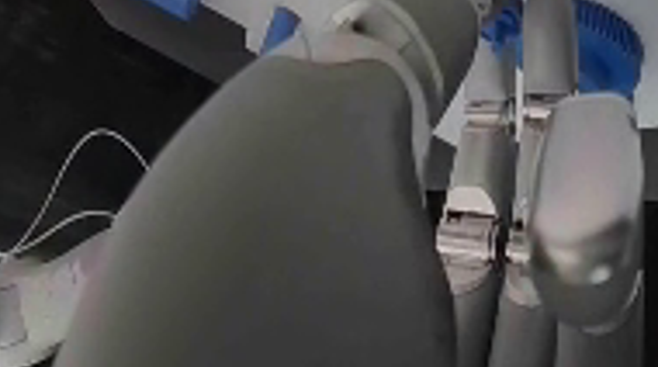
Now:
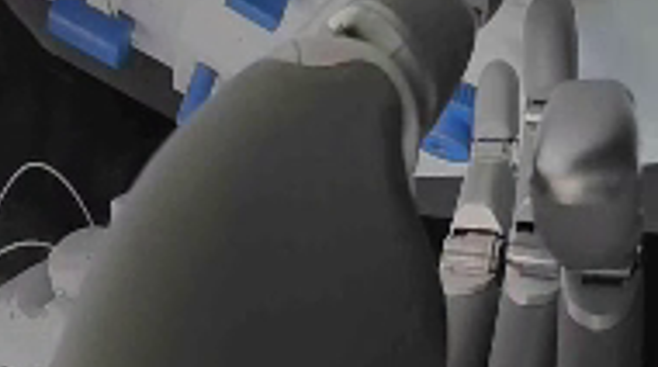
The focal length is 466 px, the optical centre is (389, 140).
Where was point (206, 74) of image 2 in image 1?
[286, 21]
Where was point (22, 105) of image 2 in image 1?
[86, 84]
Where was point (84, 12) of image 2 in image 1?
out of view
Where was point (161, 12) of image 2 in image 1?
out of view
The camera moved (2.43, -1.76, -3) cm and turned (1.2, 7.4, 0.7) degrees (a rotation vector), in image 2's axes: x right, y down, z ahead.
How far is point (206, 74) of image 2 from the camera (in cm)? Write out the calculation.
In image 1: (286, 21)
Lens distortion: too large to triangulate
Estimated depth ≈ 28.0 cm
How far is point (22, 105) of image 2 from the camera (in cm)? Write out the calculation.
In image 1: (86, 84)
Lens distortion: too large to triangulate
Estimated depth ≈ 120.4 cm
